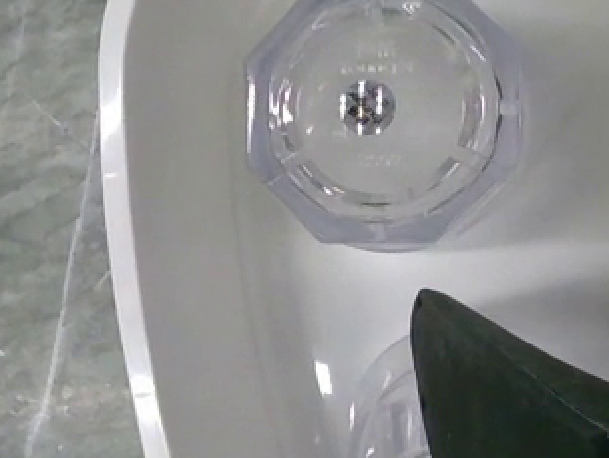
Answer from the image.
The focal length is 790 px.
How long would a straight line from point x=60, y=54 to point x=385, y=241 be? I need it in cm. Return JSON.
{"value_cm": 16.7}
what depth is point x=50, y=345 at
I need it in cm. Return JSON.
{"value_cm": 29.9}
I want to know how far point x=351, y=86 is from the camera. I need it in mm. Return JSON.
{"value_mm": 185}
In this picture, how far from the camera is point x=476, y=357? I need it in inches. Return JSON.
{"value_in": 4.6}
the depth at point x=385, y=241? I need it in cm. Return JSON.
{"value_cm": 18.5}
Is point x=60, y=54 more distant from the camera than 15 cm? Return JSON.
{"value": true}
